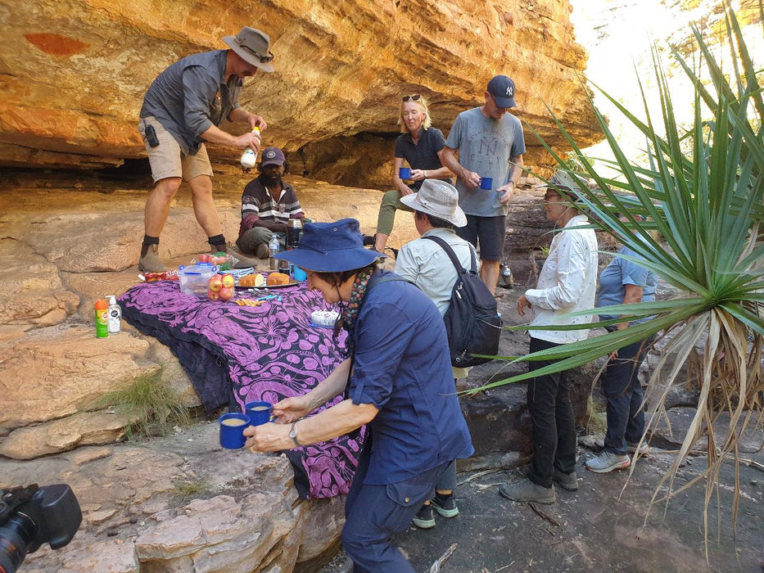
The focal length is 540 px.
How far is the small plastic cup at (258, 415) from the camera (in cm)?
221.3
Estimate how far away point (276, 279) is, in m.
4.438
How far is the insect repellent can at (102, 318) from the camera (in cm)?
342.4
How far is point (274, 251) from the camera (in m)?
5.133
